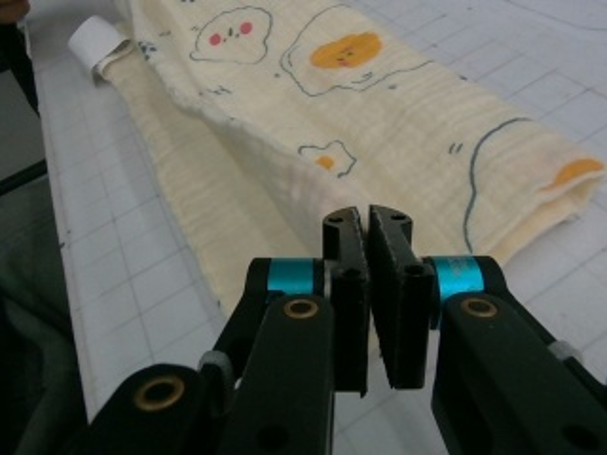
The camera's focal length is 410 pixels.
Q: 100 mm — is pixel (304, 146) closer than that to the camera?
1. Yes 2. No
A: 2. No
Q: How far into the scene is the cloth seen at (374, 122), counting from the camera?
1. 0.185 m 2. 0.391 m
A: 1. 0.185 m
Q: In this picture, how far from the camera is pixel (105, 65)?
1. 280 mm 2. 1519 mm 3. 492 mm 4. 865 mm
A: 1. 280 mm
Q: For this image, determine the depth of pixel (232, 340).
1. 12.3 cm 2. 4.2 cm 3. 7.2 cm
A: 3. 7.2 cm
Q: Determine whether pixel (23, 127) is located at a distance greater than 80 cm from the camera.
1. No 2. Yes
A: 2. Yes
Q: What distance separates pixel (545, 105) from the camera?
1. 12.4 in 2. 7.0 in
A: 2. 7.0 in
